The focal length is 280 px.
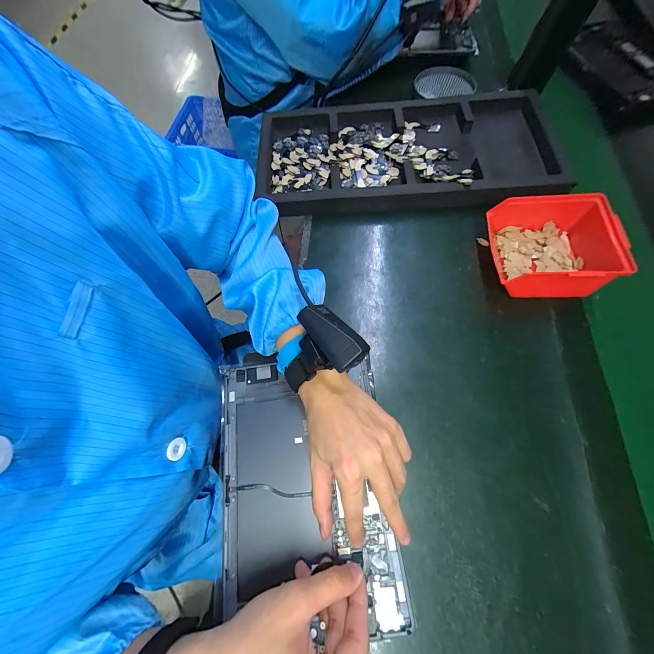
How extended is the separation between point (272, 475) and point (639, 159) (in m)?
0.84

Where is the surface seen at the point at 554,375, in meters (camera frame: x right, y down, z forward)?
(0.273, 0.058, 0.334)

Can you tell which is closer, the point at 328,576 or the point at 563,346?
the point at 328,576

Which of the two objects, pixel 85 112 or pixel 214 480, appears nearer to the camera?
pixel 85 112

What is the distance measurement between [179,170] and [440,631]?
48.4cm

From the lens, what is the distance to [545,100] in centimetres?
45.9

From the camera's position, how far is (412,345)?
36.0cm

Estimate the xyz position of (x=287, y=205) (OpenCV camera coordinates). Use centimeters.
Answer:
(-6.3, -19.2, 43.8)

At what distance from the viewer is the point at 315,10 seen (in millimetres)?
456

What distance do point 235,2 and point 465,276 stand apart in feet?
2.13

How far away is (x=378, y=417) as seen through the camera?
26.6cm

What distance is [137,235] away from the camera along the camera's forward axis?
204mm

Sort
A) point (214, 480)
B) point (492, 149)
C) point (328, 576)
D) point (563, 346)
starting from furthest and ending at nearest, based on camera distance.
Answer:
point (492, 149)
point (214, 480)
point (563, 346)
point (328, 576)

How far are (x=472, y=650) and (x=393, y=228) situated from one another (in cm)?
48.1

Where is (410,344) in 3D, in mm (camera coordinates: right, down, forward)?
(108, 22, 360)

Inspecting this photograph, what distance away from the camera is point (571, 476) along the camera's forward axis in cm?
29.4

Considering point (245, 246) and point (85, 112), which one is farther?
point (245, 246)

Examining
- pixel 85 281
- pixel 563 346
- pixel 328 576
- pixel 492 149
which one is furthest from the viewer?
pixel 492 149

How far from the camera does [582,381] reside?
0.33m

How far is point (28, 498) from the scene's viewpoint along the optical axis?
16.7cm

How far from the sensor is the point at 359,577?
9.61 inches

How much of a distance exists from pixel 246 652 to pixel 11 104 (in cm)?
35.1

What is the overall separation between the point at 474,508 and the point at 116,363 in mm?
357
